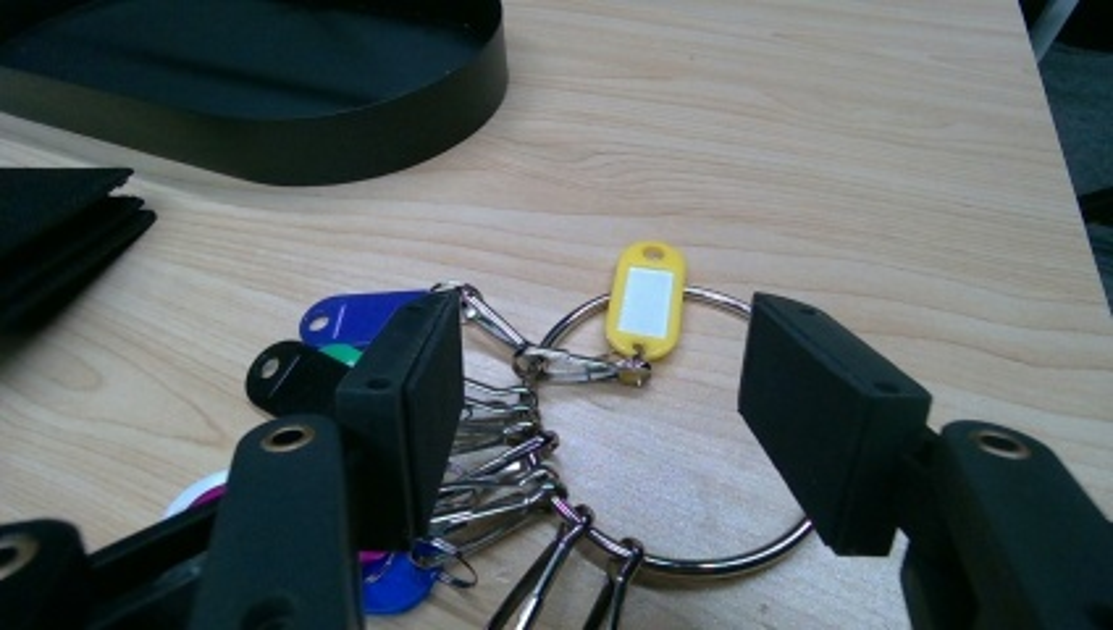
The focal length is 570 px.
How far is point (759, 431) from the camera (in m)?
0.098
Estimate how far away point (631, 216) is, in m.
0.209
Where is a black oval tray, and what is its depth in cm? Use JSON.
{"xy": [295, 93], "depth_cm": 27.1}
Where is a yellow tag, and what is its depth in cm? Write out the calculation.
Position in the image: (647, 290)
Endpoints: (611, 296), (682, 303)
Apparent span = √((682 - 611)² + (303 - 296)²) = 71 px
True span ≈ 2.1 cm
Distance = focal length · true span / apparent span = 570 · 2.1 / 71 = 16.9 cm
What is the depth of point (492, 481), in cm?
13.6
